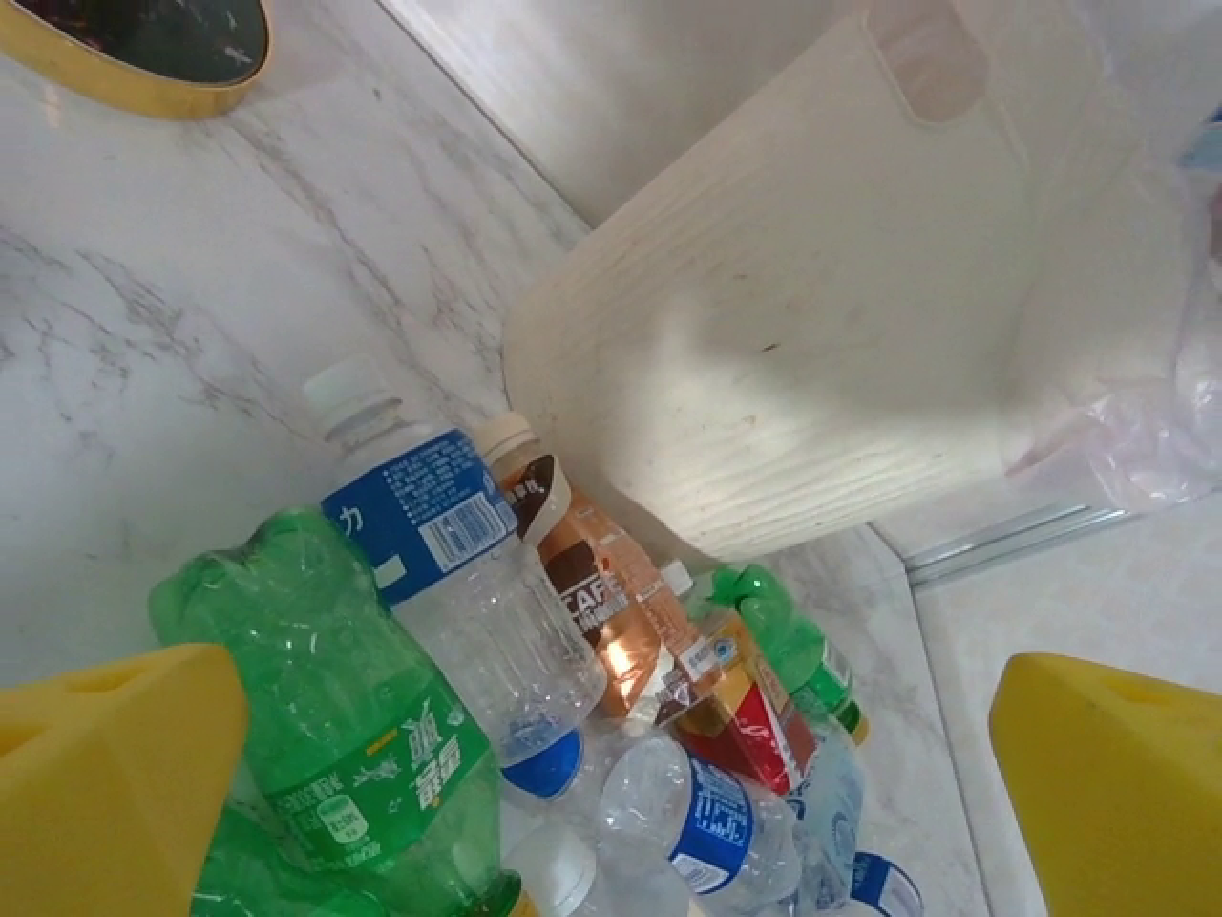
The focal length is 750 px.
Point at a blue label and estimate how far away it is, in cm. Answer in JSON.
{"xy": [422, 514], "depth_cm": 26.4}
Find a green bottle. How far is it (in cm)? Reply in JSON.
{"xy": [367, 753], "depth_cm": 20.7}
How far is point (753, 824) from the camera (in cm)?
33.1
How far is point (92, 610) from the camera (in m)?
0.22
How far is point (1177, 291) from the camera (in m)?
0.26
